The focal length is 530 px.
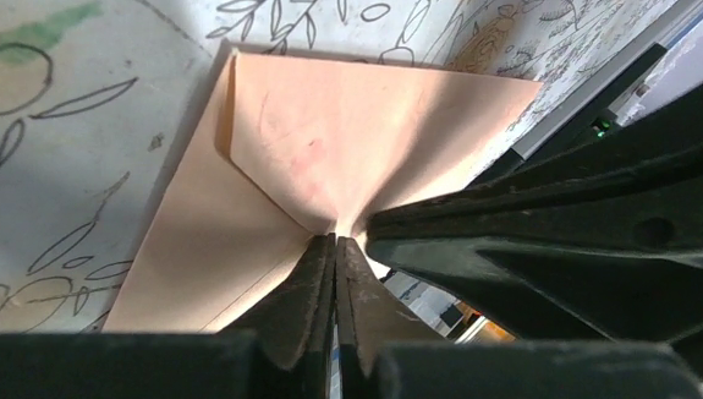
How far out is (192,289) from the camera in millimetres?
111

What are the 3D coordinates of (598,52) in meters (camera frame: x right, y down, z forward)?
(0.120, -0.072, 0.253)

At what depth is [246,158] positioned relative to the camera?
0.090m

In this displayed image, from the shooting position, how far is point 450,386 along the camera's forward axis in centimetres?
3.2

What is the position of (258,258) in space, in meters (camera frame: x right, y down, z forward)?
(-0.022, 0.014, 0.126)

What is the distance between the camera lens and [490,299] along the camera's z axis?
0.533 ft

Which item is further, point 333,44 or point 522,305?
point 522,305

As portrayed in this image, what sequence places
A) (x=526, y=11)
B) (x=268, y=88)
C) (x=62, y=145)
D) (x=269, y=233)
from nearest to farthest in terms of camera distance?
(x=62, y=145) < (x=268, y=88) < (x=269, y=233) < (x=526, y=11)

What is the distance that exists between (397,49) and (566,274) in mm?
80

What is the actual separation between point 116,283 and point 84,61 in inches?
1.87

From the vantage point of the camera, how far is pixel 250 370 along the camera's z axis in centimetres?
3.5

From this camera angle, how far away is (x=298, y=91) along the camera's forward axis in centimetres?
8.7

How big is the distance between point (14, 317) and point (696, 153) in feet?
0.447

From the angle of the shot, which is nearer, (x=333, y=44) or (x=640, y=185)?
(x=333, y=44)

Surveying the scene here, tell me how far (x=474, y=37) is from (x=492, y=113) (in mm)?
57

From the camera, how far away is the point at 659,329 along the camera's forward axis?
135 millimetres

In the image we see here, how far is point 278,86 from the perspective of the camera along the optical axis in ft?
0.269

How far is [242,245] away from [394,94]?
47 millimetres

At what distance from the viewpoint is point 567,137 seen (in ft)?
1.118

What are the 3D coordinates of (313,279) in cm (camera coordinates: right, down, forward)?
(-0.8, 1.6, 10.6)

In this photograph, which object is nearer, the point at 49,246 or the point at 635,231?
the point at 49,246

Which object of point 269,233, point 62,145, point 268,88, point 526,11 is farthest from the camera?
point 526,11

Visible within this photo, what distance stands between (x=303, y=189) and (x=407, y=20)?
0.042 m
